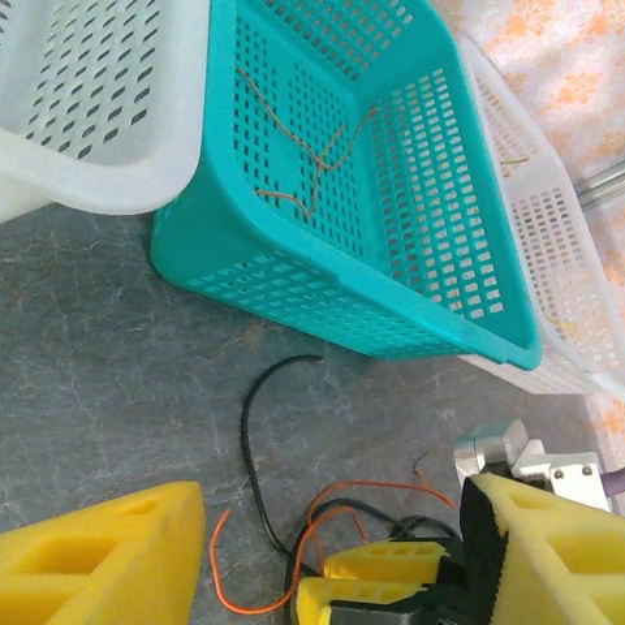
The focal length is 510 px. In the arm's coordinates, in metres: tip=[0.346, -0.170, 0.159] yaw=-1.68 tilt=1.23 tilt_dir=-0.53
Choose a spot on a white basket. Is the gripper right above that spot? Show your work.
White basket: at (52, 100)
Going straight down, the gripper lands at: (22, 570)
Offset right in the picture ≈ -0.056 m (as if seen from straight overhead; perspective puts the point's pixel right of the landing spot)
Offset up in the picture ≈ 0.166 m
Picture right, in the arm's axes = (cos(yaw), sin(yaw)) = (cos(-1.68), sin(-1.68)) = (-0.109, -0.994)
Picture up, in the arm's axes = (-sin(yaw), cos(yaw)) = (0.994, -0.109)
Move = offset right × picture right + offset up × picture up = -0.056 × (-0.109, -0.994) + 0.166 × (0.994, -0.109) = (0.171, 0.038) m
Goal = tip + move = (0.346, -0.170) + (0.171, 0.038) = (0.517, -0.132) m
Distance to move = √(0.171² + 0.038²) = 0.175 m
Lined up (within 0.02 m)? 0.175 ≥ 0.02, so no
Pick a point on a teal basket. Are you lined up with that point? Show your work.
Teal basket: at (400, 267)
Going straight down, the gripper lands at: (22, 570)
Offset right in the picture ≈ 0.202 m
Offset up in the picture ≈ 0.232 m
Picture right, in the arm's axes = (cos(yaw), sin(yaw)) = (cos(-1.68), sin(-1.68)) = (-0.109, -0.994)
Picture up, in the arm's axes = (-sin(yaw), cos(yaw)) = (0.994, -0.109)
Move = offset right × picture right + offset up × picture up = 0.202 × (-0.109, -0.994) + 0.232 × (0.994, -0.109) = (0.209, -0.226) m
Goal = tip + move = (0.346, -0.170) + (0.209, -0.226) = (0.555, -0.396) m
Distance to move = √(0.209² + (-0.226)²) = 0.308 m
Lined up (within 0.02 m)? 0.308 ≥ 0.02, so no
